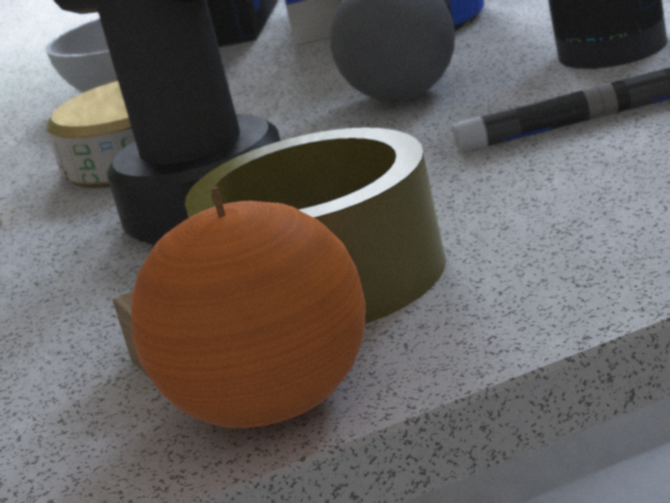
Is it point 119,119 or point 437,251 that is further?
point 119,119

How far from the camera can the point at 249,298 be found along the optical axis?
48.9 centimetres

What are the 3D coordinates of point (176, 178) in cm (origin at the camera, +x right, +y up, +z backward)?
(-7.1, 3.3, -68.9)

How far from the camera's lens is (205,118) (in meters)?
0.698

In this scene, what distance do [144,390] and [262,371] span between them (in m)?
0.098

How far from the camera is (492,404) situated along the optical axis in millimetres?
521

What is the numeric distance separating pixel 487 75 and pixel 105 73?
0.768 ft

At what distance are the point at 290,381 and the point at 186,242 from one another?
0.057m

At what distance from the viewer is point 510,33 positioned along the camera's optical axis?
0.898 m

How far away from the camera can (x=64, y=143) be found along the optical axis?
0.800 m

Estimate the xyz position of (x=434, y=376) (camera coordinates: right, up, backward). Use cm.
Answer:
(3.5, -4.4, -53.6)

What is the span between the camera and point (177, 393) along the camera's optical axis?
0.507 meters

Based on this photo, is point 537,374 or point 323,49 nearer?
point 537,374

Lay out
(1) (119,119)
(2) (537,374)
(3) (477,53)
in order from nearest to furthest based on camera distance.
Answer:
(2) (537,374) < (1) (119,119) < (3) (477,53)

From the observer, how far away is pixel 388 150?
0.625 m

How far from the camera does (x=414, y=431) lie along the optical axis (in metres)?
0.513

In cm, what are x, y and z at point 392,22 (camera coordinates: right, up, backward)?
(2.9, 11.7, -78.6)

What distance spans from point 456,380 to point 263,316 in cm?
8.1

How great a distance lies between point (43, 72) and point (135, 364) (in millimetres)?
509

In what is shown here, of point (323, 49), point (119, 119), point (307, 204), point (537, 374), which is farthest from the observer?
point (323, 49)

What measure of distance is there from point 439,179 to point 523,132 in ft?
0.168

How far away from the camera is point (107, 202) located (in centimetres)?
78.2
